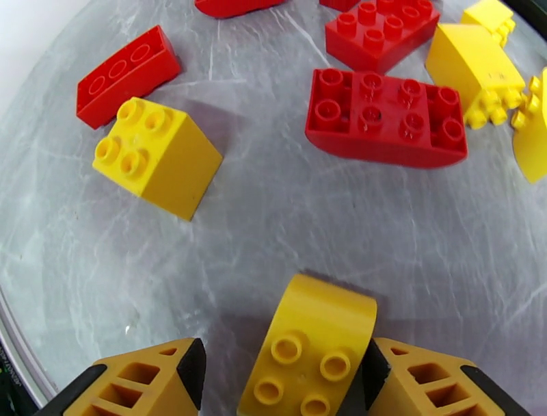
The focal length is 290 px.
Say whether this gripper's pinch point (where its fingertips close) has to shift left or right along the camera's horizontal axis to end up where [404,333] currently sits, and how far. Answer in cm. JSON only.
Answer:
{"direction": "right", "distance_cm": 4.5}

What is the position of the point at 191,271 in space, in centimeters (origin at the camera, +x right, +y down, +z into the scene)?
(-3.7, 2.6, 11.4)

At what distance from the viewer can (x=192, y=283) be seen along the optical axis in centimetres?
11.3

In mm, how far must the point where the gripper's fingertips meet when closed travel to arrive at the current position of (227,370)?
31

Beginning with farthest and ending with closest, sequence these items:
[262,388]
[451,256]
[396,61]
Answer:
1. [396,61]
2. [451,256]
3. [262,388]

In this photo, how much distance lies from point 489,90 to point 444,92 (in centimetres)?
2.1

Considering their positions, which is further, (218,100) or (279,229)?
(218,100)

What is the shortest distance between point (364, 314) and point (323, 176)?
0.06 meters

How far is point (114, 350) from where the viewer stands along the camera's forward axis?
110 millimetres

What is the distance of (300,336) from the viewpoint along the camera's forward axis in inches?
3.20

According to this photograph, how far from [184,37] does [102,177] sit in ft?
0.33

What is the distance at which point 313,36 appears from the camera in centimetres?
13.5

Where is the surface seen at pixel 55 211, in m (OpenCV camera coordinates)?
(-0.141, 0.001, 0.137)

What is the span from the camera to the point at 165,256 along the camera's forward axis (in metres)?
0.12

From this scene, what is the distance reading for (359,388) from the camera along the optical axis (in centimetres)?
9.3

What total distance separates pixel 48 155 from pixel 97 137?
5.9 cm

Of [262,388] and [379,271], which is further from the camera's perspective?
[379,271]

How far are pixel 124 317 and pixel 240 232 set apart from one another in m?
0.07

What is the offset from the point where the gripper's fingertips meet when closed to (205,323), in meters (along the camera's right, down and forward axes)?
(-0.033, -0.003, 0.018)

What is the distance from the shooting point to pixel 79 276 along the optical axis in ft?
0.41

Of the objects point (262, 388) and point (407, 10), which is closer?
point (262, 388)

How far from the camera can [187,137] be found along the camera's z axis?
0.308 feet

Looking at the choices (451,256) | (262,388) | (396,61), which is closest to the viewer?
(262,388)

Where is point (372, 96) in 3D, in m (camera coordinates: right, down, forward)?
(0.034, -0.043, 0.098)

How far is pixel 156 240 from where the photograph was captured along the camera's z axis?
120 mm

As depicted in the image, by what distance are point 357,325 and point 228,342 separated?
5.3cm

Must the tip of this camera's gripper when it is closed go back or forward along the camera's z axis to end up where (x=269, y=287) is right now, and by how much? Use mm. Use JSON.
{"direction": "forward", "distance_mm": 18}
